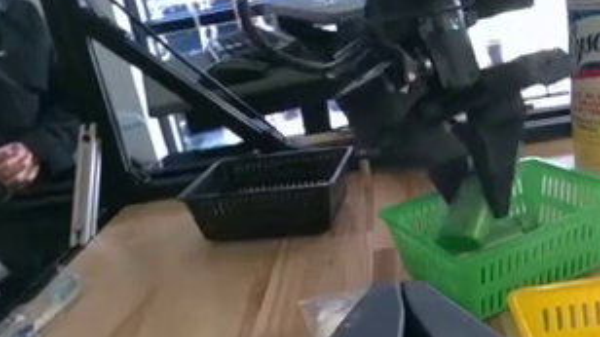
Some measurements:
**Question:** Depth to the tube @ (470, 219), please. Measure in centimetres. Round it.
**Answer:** approx. 45 centimetres

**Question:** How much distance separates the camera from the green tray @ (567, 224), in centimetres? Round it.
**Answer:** approx. 41 centimetres

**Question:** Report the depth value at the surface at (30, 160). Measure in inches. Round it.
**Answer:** approx. 61 inches

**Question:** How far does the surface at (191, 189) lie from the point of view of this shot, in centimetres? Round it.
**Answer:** approx. 63 centimetres

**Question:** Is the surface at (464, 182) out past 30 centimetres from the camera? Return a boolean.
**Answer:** true

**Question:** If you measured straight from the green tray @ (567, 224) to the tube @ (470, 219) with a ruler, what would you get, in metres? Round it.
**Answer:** approx. 0.07 metres

